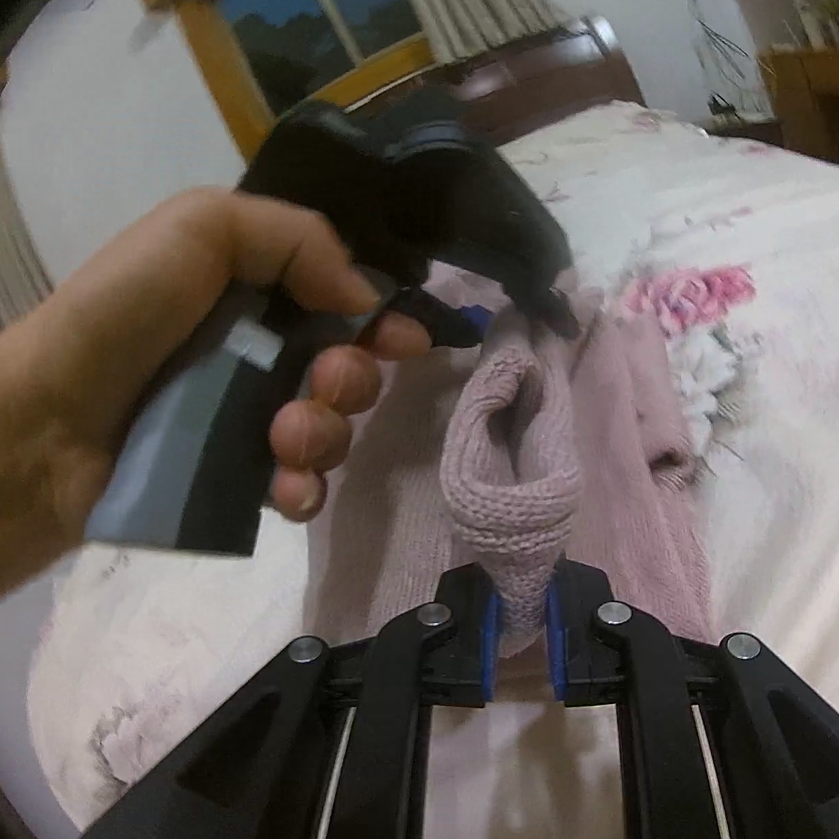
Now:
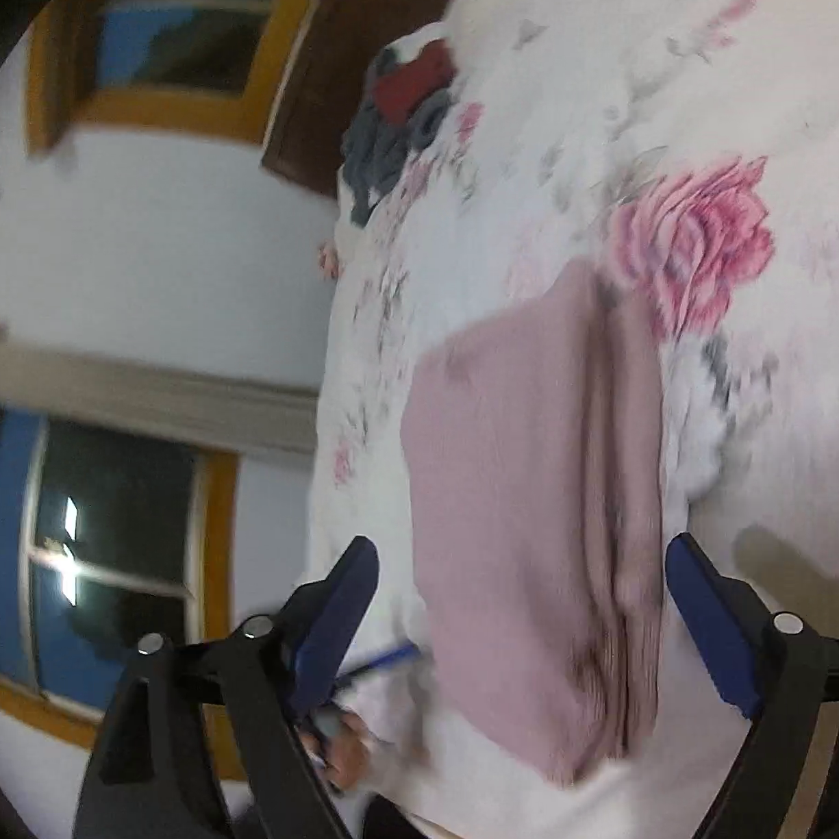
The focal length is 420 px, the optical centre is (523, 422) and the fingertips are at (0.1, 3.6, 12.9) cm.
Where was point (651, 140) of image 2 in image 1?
[667, 255]
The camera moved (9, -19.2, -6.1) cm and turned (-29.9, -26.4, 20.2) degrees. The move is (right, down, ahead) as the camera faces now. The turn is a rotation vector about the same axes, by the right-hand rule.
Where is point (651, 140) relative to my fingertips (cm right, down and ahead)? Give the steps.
Match in image 1: (667, 255)
Lens distortion: large, but it has little effect on this depth
Corrected for the turn = (667, 255) rotated by (29.9, 26.4, -20.2) degrees = (946, -473)
Disparity in y = -473 - 140 = -613 px
Pixels from centre = -473 - 422 = -895 px
Depth = (focal length * move down - pixels from centre * move ahead) / disparity = (420 * (-19.2) - (-895) * (-6.1)) / (-613) = (-8064 - 5459.5) / (-613) = -13523.5 / (-613) = 22.1 cm
Right of the camera ≈ 8.4 cm
Down from the camera ≈ -18.5 cm
From the fingertips = (right, down, depth) - fingertips = (8.4, -18.5, 22.1) - (0.1, 3.6, 12.9) = (8.3, -22.1, 9.2) cm
Between the fingers? no
